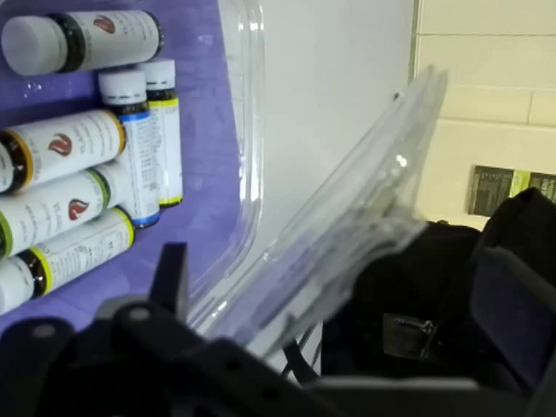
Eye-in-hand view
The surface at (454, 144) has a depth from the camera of 4498 millimeters.
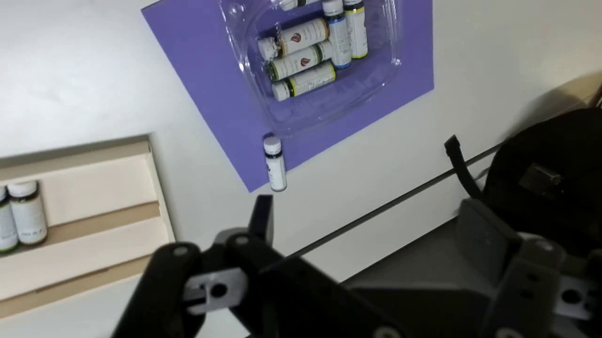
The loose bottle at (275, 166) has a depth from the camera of 461 millimeters.
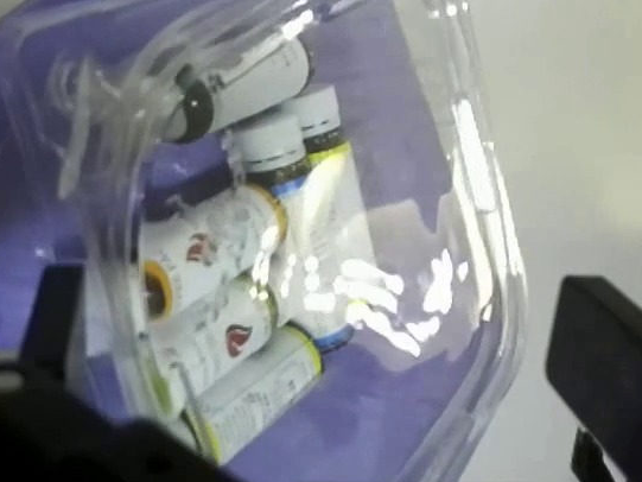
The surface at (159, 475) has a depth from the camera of 90 millimeters.
